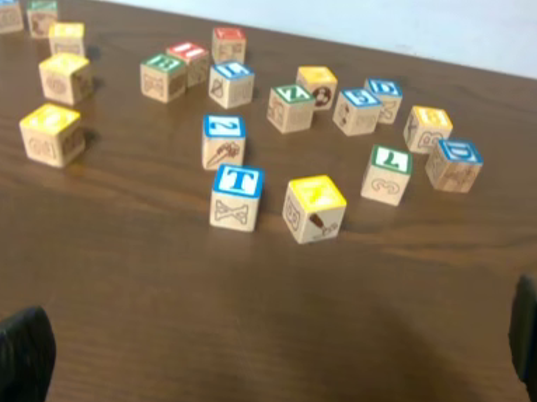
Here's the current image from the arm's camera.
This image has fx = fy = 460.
Estimate the left/right move needed to align the gripper with the yellow cube. (Unit: cm) Answer in JSON. Count right as positive. Answer: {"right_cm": 2.2}
Measured only along the gripper's pointing direction, how far away from the fingertips is the yellow cube? (Unit: cm) Answer in JSON. Answer: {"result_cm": 17.6}
